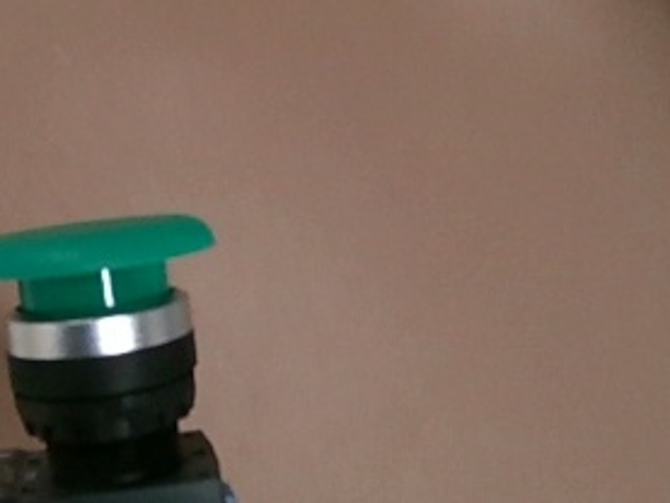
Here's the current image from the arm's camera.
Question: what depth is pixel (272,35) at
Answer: 39.0 cm.

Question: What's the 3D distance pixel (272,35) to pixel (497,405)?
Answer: 18.3 cm.

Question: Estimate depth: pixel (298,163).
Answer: 39.2 cm.

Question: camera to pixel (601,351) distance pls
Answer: 42.4 cm.

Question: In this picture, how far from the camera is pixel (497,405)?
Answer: 41.1 cm.

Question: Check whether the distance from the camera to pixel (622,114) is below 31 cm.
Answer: Nope.

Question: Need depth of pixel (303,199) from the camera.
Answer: 39.2 cm.

